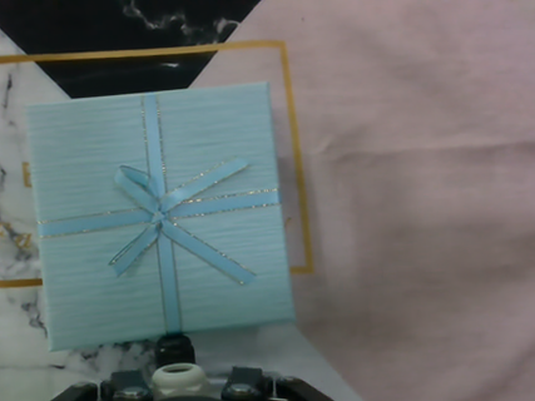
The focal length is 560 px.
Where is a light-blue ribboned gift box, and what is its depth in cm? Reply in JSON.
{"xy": [163, 256], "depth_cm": 34.6}
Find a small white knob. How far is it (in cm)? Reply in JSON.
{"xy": [181, 377], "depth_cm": 25.1}
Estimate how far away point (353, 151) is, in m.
0.428
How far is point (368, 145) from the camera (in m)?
0.429
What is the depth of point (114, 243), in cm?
34.5
